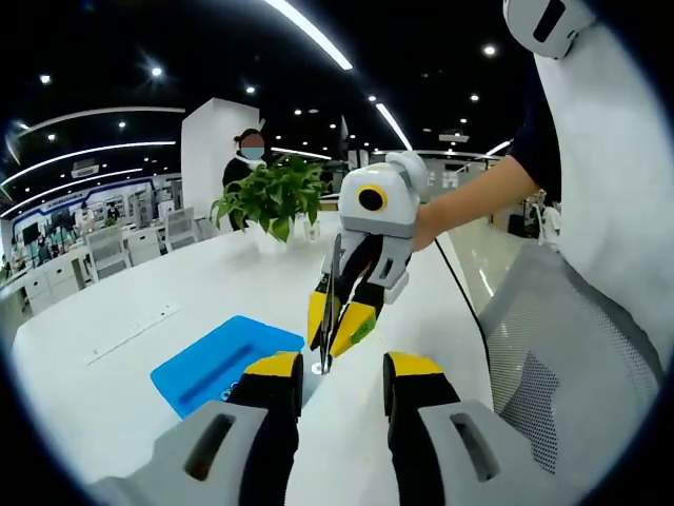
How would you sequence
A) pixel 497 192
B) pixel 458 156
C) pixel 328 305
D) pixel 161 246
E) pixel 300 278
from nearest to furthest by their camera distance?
pixel 328 305, pixel 497 192, pixel 300 278, pixel 161 246, pixel 458 156

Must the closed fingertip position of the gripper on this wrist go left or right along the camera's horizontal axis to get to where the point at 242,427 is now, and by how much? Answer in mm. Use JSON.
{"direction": "left", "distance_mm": 32}

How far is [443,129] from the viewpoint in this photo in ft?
14.763

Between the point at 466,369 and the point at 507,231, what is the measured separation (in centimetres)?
561.7

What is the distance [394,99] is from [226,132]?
3.086 m

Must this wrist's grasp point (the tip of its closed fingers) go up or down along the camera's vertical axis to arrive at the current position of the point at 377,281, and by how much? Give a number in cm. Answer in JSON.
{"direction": "up", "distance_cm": 3.5}

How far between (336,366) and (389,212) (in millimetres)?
203

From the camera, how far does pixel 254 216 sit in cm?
62.1

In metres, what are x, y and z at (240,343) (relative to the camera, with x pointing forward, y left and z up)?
(0.284, 0.148, -0.131)

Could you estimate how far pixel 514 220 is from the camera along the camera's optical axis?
4055 millimetres

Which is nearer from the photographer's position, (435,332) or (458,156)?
(435,332)

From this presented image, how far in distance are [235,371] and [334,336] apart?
0.184 meters

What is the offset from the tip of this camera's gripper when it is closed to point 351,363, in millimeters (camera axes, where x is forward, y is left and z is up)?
(154, -9, -86)

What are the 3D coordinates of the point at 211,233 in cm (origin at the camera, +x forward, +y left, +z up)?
(271.2, 182.0, 28.2)

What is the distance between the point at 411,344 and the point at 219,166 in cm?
338.8

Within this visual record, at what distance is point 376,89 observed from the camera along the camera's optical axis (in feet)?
10.207

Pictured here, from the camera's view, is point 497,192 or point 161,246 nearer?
point 497,192

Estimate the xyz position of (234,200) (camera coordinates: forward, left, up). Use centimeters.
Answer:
(65.4, 35.1, 17.3)

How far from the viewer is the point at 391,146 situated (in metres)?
5.221

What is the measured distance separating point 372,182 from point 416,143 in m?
6.002

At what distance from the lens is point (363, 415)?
0.613 ft

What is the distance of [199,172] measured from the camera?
2710 millimetres

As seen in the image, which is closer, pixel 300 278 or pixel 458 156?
pixel 300 278

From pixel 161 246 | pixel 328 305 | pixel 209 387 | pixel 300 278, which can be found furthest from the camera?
pixel 161 246

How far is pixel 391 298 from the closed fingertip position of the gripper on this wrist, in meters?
0.080

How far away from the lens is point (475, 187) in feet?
0.825

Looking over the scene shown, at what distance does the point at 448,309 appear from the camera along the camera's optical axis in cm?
37.4
